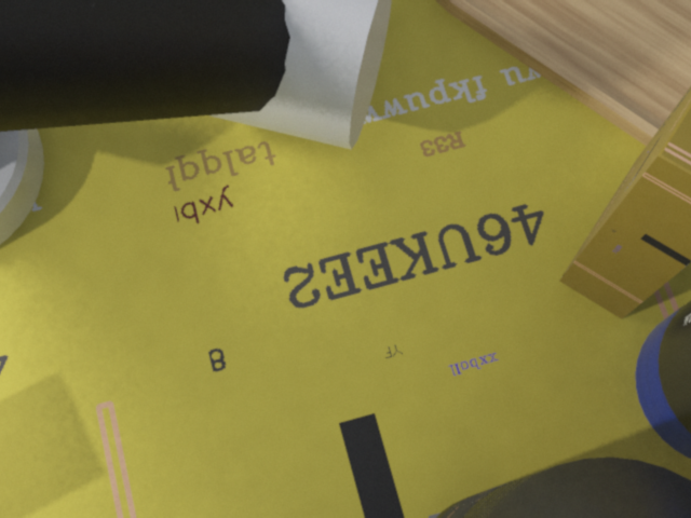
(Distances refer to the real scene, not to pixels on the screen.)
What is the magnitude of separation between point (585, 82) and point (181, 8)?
0.259 metres

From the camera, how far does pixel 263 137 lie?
54.9 cm

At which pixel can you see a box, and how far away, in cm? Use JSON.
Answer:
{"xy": [688, 175], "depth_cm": 34.9}

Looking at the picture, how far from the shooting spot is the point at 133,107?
0.390 meters

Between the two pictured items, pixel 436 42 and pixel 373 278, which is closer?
pixel 373 278

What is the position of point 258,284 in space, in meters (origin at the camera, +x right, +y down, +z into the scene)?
(-0.050, 0.015, 0.523)

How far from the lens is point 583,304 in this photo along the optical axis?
517mm

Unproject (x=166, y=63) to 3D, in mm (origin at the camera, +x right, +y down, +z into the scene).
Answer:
(-76, -83, 387)

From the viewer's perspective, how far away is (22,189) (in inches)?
20.26

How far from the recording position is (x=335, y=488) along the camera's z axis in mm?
490

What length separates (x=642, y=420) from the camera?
49.8cm

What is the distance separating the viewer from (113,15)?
365mm

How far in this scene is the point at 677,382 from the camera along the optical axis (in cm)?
44.1

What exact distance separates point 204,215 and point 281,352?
0.094 m

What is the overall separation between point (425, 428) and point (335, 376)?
57 mm

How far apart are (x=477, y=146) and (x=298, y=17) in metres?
0.154

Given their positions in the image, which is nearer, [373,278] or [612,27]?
[373,278]
